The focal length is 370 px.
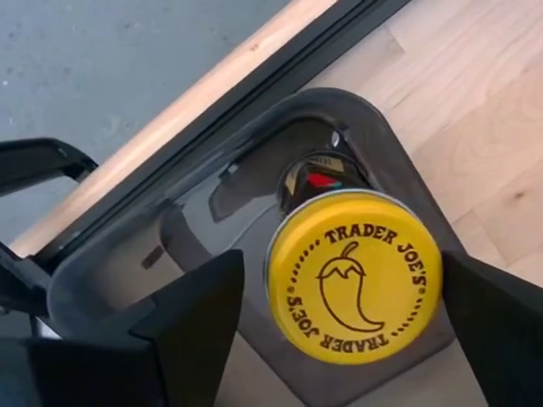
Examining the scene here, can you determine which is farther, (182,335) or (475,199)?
(475,199)

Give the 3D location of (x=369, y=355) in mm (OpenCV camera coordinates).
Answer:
(26, 40, 94)

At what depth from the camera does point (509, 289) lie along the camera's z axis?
71 millimetres

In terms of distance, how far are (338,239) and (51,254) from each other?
17.2 centimetres

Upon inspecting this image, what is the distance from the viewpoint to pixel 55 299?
0.20 meters

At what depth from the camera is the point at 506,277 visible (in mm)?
78

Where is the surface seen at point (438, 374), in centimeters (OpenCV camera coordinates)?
(11.1, 11.4, 23.2)

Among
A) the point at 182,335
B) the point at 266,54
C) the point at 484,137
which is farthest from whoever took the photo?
the point at 484,137

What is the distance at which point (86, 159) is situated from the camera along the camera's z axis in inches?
12.32

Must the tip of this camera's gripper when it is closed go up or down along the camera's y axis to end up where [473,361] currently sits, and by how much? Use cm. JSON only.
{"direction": "down", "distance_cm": 1.8}

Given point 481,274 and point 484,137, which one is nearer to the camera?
point 481,274

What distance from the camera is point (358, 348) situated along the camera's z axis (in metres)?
0.09

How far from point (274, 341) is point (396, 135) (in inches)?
5.69

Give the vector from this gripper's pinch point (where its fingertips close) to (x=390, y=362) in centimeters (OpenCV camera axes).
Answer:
(5.7, 8.4, 12.3)

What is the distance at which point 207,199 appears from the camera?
0.20 metres

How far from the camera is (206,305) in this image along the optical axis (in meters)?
0.08

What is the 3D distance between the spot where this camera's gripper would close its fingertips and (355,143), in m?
0.10

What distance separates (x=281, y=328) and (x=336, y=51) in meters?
0.13

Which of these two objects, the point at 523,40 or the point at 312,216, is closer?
the point at 312,216

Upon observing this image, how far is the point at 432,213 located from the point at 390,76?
0.255 ft

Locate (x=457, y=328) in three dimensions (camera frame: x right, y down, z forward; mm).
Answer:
(49, 33, 92)

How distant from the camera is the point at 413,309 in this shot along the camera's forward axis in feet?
0.30

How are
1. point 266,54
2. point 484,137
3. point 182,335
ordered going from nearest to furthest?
point 182,335 < point 266,54 < point 484,137

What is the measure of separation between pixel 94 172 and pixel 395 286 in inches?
6.40

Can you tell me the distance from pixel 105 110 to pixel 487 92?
3.245 ft

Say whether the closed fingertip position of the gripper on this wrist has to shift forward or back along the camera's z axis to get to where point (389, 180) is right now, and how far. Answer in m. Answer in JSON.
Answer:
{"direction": "forward", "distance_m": 0.084}

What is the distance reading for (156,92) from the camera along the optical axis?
969mm
